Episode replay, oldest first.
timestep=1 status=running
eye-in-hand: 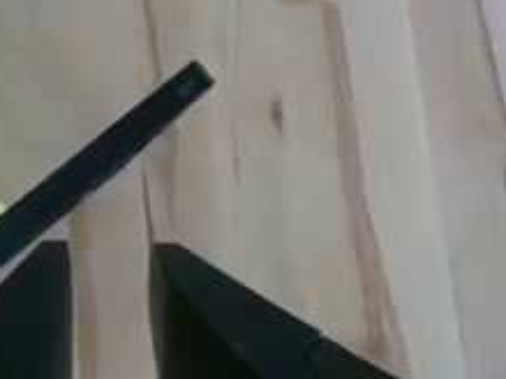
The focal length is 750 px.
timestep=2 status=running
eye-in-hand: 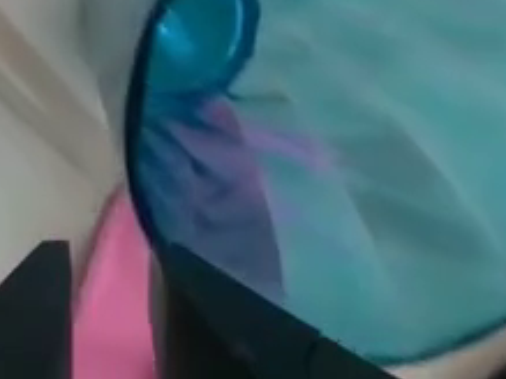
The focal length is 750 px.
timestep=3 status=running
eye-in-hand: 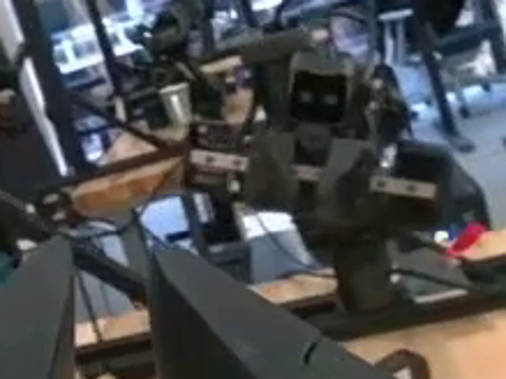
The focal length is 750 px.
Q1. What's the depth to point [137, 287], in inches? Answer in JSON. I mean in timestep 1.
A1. {"value_in": 16.6}

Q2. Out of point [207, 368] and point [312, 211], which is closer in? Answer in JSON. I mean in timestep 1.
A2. {"value": "point [207, 368]"}

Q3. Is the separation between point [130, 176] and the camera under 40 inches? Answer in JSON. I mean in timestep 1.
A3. {"value": true}

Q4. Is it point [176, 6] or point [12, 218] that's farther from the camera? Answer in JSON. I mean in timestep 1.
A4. {"value": "point [176, 6]"}

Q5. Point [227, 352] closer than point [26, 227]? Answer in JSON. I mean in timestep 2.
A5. {"value": true}

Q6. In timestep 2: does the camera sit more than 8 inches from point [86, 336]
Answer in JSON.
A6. {"value": true}

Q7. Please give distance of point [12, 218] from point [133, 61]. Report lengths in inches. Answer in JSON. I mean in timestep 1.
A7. {"value_in": 8.7}

